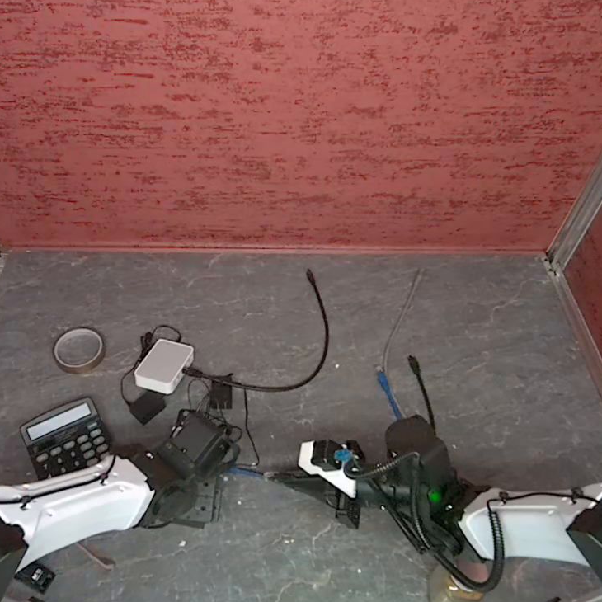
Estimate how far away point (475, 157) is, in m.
1.095
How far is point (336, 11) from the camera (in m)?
0.886
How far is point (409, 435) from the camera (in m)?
0.713
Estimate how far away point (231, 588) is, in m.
0.824
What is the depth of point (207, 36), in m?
0.917
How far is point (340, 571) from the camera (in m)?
0.840
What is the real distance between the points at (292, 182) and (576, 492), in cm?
74.9
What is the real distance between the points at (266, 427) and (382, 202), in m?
0.508
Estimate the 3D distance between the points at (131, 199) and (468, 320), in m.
0.692
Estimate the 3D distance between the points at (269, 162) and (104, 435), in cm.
56.4
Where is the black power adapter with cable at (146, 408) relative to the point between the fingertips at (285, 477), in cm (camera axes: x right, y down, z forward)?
-22.1, -7.1, 15.5
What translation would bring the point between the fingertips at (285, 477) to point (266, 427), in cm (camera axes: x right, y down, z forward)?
-2.2, -4.1, 14.7
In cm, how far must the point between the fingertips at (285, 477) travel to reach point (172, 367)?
29.3
